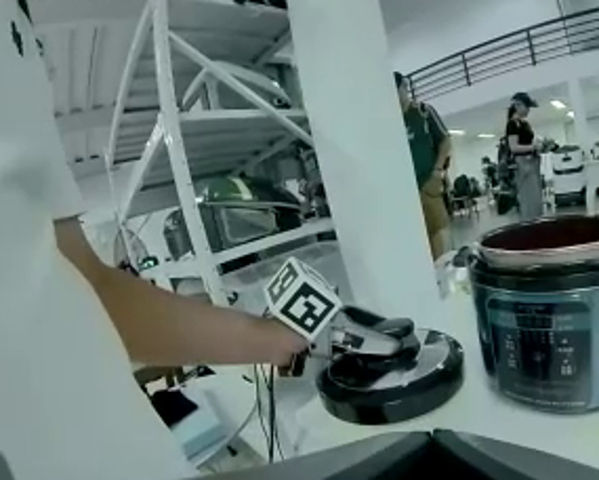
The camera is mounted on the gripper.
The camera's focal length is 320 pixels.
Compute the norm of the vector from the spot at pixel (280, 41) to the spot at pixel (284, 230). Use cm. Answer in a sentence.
The spot at pixel (284, 230) lies at a distance from the spot at pixel (280, 41) of about 87.4 centimetres.
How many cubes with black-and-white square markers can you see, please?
There is one cube with black-and-white square markers.
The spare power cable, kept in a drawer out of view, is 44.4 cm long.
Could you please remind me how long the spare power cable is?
It is 44.4 cm long.
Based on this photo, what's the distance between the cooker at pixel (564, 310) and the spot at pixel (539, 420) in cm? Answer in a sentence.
The actual distance between the cooker at pixel (564, 310) and the spot at pixel (539, 420) is close to 17.4 centimetres.
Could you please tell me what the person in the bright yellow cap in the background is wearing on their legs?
The cap is actually dark rather than bright yellow, and the person is wearing long greyish trousers.
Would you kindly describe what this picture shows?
Someone in a white top is reaching over a white table towards a round black lid beside an open cooker, with a marker cube near their hand and people in a large hall behind.
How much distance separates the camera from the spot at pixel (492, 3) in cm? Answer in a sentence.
The spot at pixel (492, 3) has a depth from the camera of 498.3 centimetres.
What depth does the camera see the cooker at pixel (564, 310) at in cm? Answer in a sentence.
The distance between the lens and the cooker at pixel (564, 310) is 21.8 centimetres.
